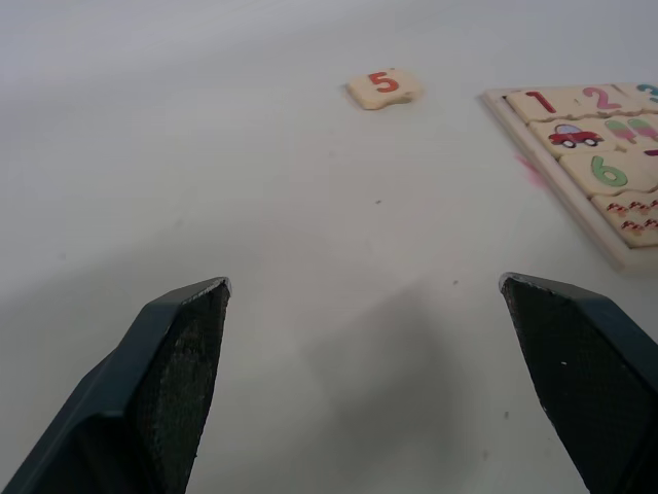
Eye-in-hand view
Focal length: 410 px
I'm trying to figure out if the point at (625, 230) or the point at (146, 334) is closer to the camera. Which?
The point at (146, 334) is the nearer one.
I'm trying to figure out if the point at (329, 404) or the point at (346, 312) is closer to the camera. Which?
The point at (329, 404) is the nearer one.
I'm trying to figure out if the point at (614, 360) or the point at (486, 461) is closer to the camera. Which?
The point at (614, 360) is the nearer one.
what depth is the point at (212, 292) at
Close to 9.3 cm.
